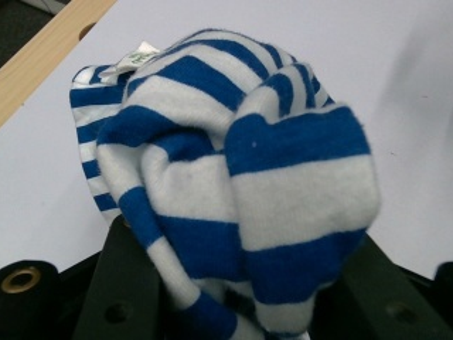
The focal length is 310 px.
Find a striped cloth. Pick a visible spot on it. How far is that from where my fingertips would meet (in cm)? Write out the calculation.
Where the fingertips would meet: pixel (221, 190), depth ~ 11.4 cm
Striped cloth: pixel (221, 196), depth ~ 6.1 cm
Forward = object depth - fingertip depth = 6.1 - 11.4 = -5.3 cm
Right of the fingertips ~ -0.4 cm
Down from the fingertips ~ -0.2 cm
Total distance = sqrt(forward**2 + right**2 + down**2) = sqrt((-5.3)**2 + (-0.4)**2 + (-0.2)**2) = 5.3 cm
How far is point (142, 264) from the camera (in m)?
0.07
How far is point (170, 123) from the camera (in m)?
0.07
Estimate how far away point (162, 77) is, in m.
0.07
